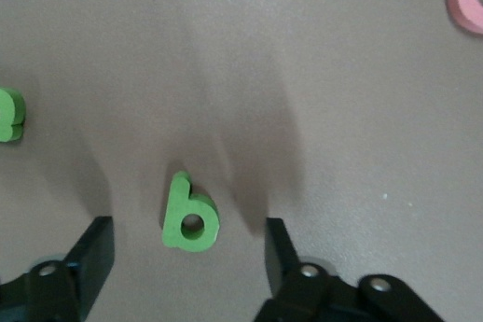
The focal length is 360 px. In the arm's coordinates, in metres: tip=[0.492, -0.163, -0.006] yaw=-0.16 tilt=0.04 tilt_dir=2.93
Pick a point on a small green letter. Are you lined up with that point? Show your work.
Small green letter: at (184, 203)
Going straight down, the gripper lands at: (188, 247)
Gap right in the image ≈ -0.001 m
Gap up in the image ≈ 0.022 m
Image right, in the arm's axes = (cos(yaw), sin(yaw)) = (cos(-0.16), sin(-0.16)) = (0.987, -0.159)
Image up, in the arm's axes = (-sin(yaw), cos(yaw)) = (0.159, 0.987)
Move = gap right * image right + gap up * image up = -0.001 * (0.987, -0.159) + 0.022 * (0.159, 0.987) = (0.003, 0.022) m
Target = tip + move = (0.492, -0.163) + (0.003, 0.022) = (0.495, -0.141) m
Distance to move = sqrt(0.003^2 + 0.022^2) = 0.022 m
Lined up (within 0.02 m)? 0.022 >= 0.02, so no
